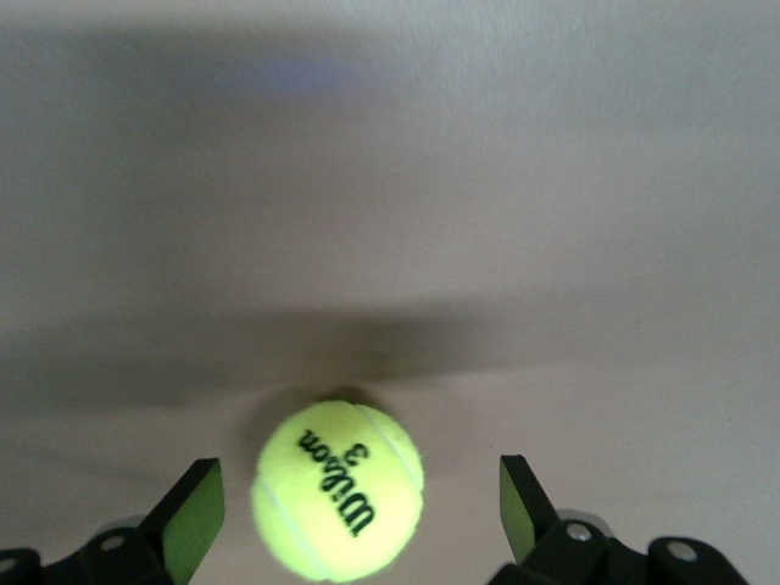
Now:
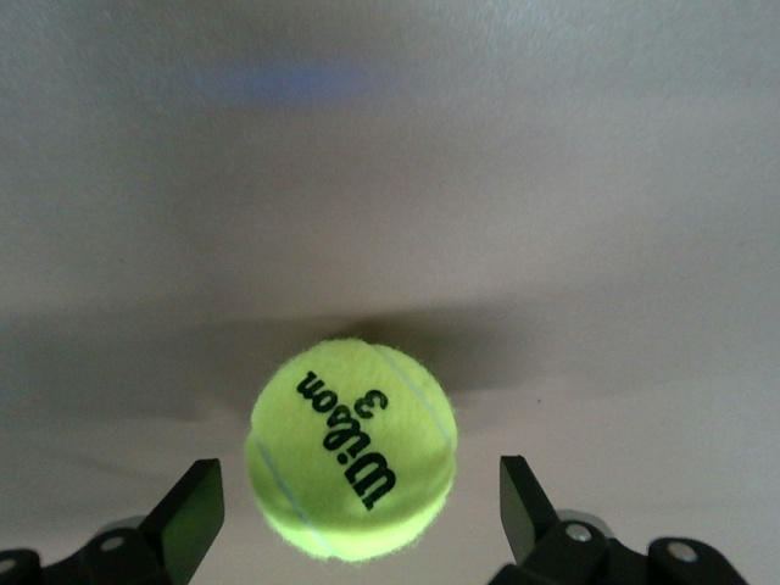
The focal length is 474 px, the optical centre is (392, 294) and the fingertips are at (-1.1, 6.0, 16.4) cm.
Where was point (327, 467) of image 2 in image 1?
[323, 505]
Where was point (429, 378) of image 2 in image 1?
[400, 431]
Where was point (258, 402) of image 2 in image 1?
[265, 452]
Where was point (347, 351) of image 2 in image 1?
[336, 412]
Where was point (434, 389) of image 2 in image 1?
[404, 441]
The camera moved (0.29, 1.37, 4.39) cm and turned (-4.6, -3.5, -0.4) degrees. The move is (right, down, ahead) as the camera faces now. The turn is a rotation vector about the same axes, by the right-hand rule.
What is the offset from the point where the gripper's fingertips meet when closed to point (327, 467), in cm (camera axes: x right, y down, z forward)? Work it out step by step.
In image 1: (323, 505)
Lens distortion: small
Without the rotation = (323, 505) rotated by (4.6, 3.5, 0.4) degrees = (353, 459)
Shift in x = 353 - 327 = 26 px
Pixels from centre = 353 - 392 = -39 px
Depth = (focal length * move right - pixels from centre * move ahead) / shift = (474 * 0.29 - (-39) * 4.39) / 26 = (137.46 - (-171.21)) / 26 = 308.67 / 26 = 11.9 cm
Right of the camera = (x - centre x) * depth / focal length = (327 - 392) * 11.9 / 474 = -1.6 cm
Down from the camera = (y - centre y) * depth / focal length = (467 - 294) * 11.9 / 474 = 4.3 cm
Offset = (right, down, depth) - fingertips = (-1.6, 4.3, 11.9) - (-1.1, 6.0, 16.4) = (-0.5, -1.7, -4.5) cm
If I closed now, would that point be between the fingertips? no
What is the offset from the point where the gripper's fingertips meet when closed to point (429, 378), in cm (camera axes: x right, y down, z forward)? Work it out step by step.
In image 1: (400, 431)
Lens distortion: small, but the parallax is too slight for a reliable depth
Estimated depth ≈ 15.5 cm
Right of the camera = (x - centre x) * depth / focal length = (429 - 392) * 15.5 / 474 = 1.2 cm
Down from the camera = (y - centre y) * depth / focal length = (378 - 294) * 15.5 / 474 = 2.7 cm
Offset = (right, down, depth) - fingertips = (1.2, 2.7, 15.5) - (-1.1, 6.0, 16.4) = (2.3, -3.3, -0.9) cm
If I closed now, would that point be between the fingertips? no
